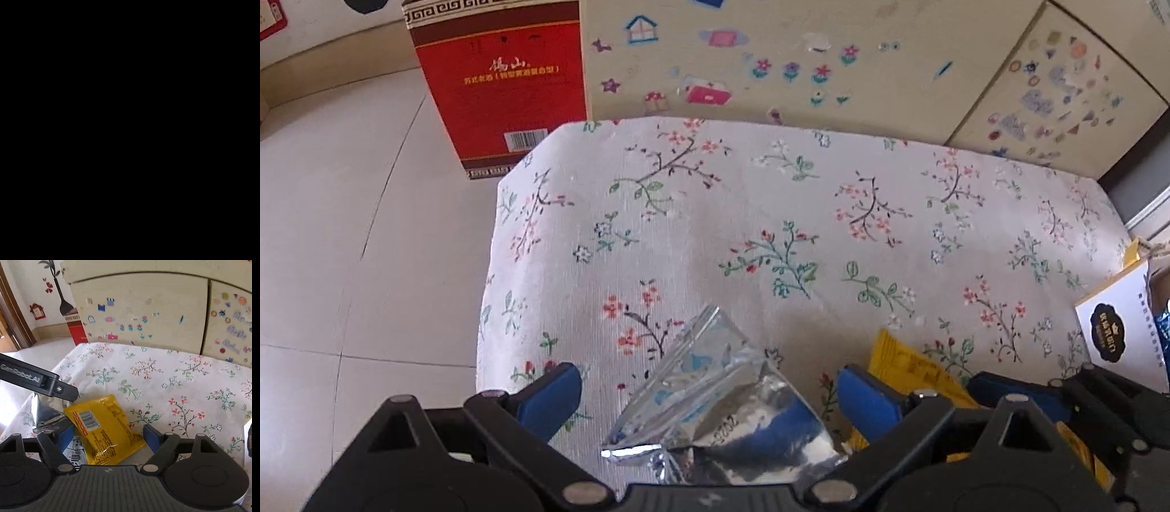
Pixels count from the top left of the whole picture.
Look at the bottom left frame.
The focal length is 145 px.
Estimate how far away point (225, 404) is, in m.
0.15
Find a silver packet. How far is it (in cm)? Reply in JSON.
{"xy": [47, 413], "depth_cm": 14.5}
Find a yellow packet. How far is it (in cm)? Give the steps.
Position in the image: (100, 426)
Edge pixels: (82, 439), (127, 418)
Size in pixels = √((127 - 82)² + (439 - 418)²) = 50 px
Actual size ≈ 4.8 cm
Distance from the camera = focal length · actual size / size in pixels = 145 · 4.8 / 50 = 13.9 cm
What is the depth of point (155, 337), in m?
0.26
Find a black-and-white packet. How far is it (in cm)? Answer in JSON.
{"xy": [76, 456], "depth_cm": 15.7}
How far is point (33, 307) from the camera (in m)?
0.92
